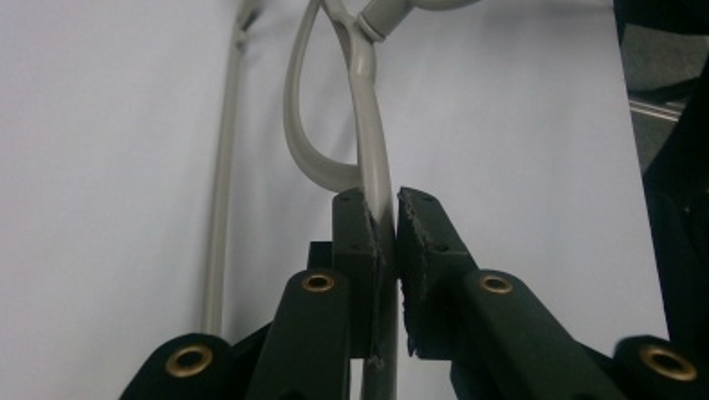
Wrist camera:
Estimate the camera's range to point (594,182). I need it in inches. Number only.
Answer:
9.0
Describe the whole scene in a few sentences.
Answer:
A dark two-jaw gripper with brass-coloured pivots reaches in from the bottom over a plain white surface. A pale beige-grey rod with a curved loop runs up from between its jaws, and another thin pale rod lies to the left. A dark area is visible past the right edge of the surface.
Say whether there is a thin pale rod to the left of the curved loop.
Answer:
Yes, a thin pale rod lies to the left of the loop.
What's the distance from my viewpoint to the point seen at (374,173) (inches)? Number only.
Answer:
3.9
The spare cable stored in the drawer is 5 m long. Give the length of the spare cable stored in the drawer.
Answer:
5 m
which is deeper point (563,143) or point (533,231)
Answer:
point (563,143)
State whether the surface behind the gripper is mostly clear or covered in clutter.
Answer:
Mostly clear
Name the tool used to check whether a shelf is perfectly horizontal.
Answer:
A spirit level
